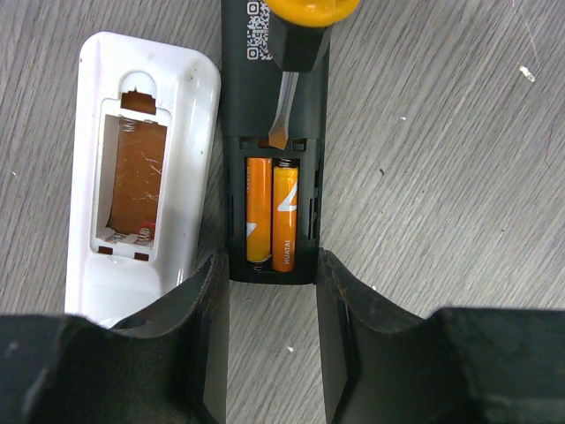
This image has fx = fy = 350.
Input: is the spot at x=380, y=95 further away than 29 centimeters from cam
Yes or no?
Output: No.
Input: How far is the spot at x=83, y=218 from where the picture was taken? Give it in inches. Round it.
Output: Roughly 5 inches.
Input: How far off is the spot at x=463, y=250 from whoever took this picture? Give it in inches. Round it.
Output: Roughly 6 inches.
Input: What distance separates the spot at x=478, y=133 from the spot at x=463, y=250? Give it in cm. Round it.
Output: 5 centimeters or so.
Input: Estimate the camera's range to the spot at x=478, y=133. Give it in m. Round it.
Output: The spot at x=478, y=133 sits about 0.15 meters away.
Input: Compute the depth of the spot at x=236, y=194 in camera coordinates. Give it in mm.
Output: Roughly 134 millimeters from the viewpoint.
